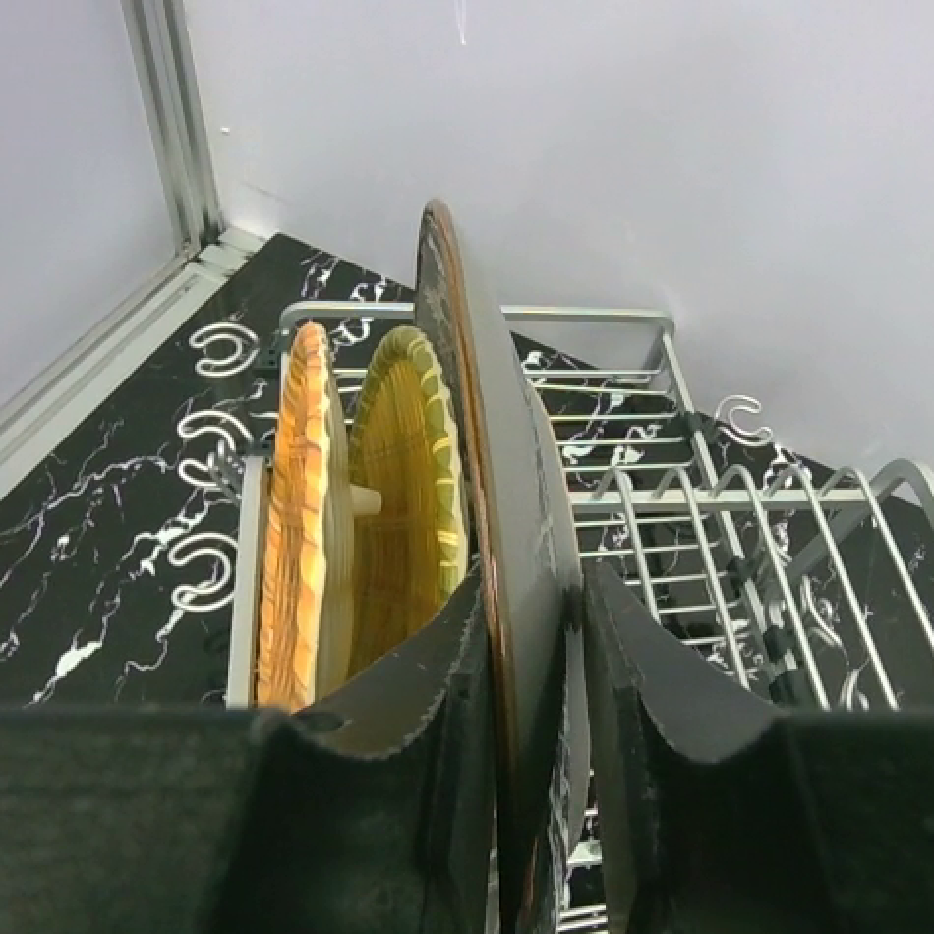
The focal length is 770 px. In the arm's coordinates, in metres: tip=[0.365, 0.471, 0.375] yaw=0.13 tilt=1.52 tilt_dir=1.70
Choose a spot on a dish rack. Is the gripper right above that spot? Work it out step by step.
Dish rack: pixel (732, 531)
Going straight down, the gripper lands at: (541, 580)
Offset right in the image ≈ 0.179 m
Offset up in the image ≈ 0.220 m
Image right, in the arm's axes = (cos(yaw), sin(yaw)) = (cos(0.13), sin(0.13)) = (0.992, 0.130)
Image up, in the arm's axes = (-sin(yaw), cos(yaw)) = (-0.130, 0.992)
Move = offset right × image right + offset up × image up = 0.179 × (0.992, 0.130) + 0.220 × (-0.130, 0.992) = (0.149, 0.242) m
Goal = tip + move = (0.365, 0.471) + (0.149, 0.242) = (0.514, 0.713) m
Distance to move = √(0.149² + 0.242²) = 0.284 m
Lined up (within 0.02 m)? 0.284 ≥ 0.02, so no
